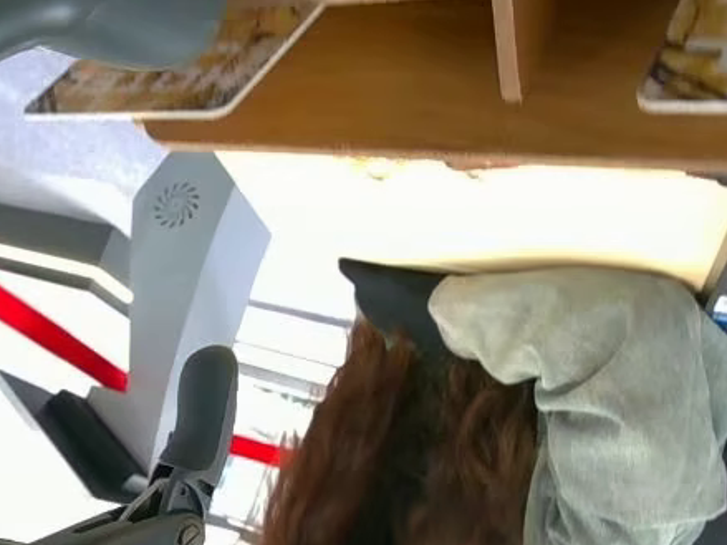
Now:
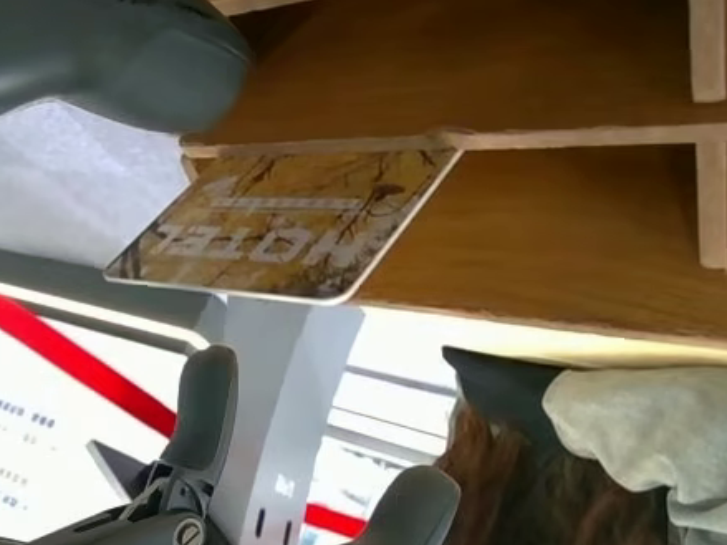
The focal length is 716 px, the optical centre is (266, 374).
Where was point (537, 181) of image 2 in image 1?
[388, 42]
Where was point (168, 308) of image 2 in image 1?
[72, 244]
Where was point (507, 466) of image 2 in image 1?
[399, 372]
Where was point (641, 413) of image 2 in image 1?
[512, 310]
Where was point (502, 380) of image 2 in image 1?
[393, 288]
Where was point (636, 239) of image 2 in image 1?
[460, 83]
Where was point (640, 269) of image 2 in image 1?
[461, 106]
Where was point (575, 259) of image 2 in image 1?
[415, 101]
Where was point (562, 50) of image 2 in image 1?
out of view
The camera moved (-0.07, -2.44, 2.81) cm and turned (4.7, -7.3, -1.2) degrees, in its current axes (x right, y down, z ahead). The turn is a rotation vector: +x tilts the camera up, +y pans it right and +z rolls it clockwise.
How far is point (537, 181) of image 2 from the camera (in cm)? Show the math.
Same point in image 1: (388, 42)
Lens distortion: small
With the camera's turn undone = (388, 42) rotated by (-4.7, 7.3, 1.2) degrees = (485, 106)
Parallax in y = 106 - 181 = -75 px
Pixels from centre = 106 - 374 = -268 px
Depth = (focal length * move down - pixels from centre * move ahead) / parallax = (716 * (-2.44) - (-268) * 2.81) / (-75) = (-1747.04 - (-753.08)) / (-75) = -993.96 / (-75) = 13.3 cm
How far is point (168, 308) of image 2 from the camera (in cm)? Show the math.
Same point in image 1: (72, 244)
Lens distortion: small
With the camera's turn undone = (72, 244) rotated by (-4.7, 7.3, 1.2) degrees = (171, 304)
Parallax in y = 304 - 308 = -4 px, too small to triangulate
Estimated depth: about 280.7 cm
